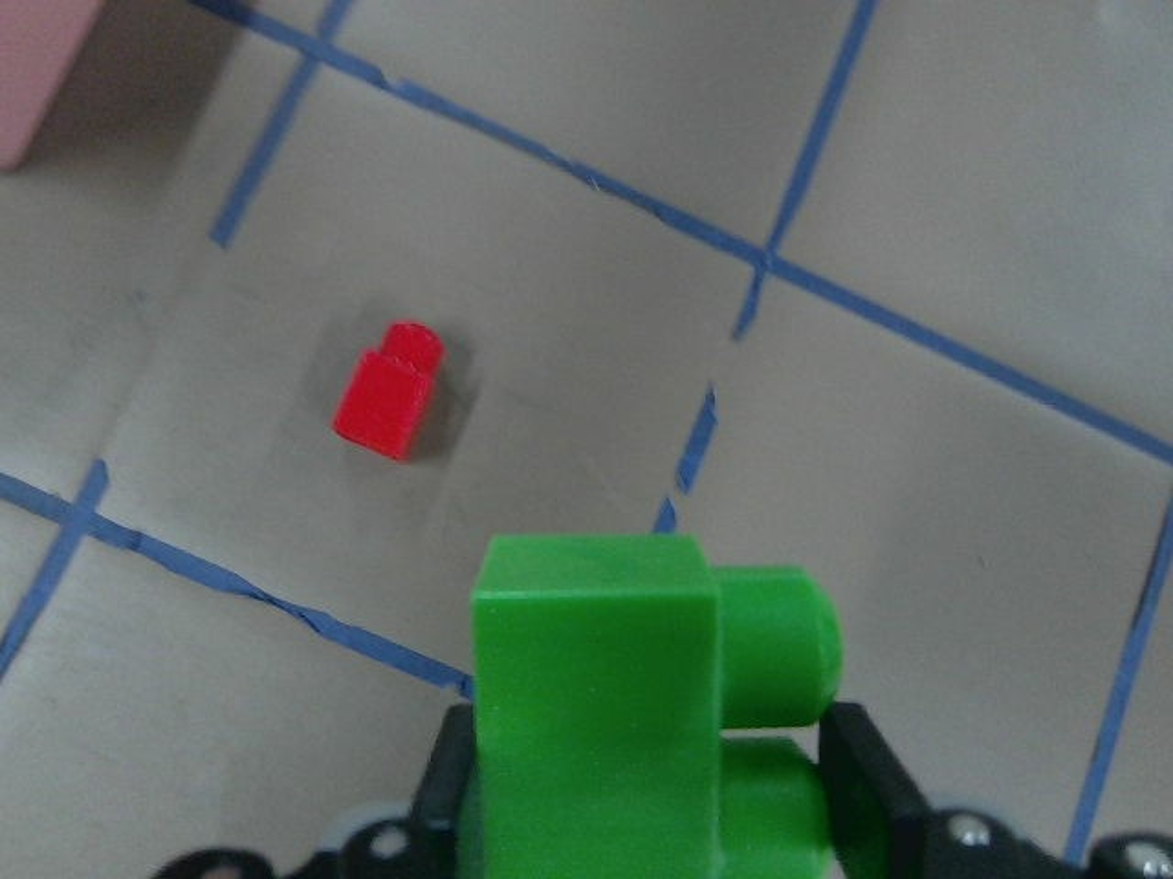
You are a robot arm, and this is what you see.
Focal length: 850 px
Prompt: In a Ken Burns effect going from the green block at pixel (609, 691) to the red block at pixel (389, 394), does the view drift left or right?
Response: left

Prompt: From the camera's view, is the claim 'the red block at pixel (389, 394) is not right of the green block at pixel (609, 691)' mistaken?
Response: no

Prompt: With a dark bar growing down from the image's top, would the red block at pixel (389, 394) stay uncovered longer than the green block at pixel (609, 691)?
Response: no

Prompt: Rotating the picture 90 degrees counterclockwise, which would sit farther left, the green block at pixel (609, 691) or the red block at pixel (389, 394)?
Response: the red block

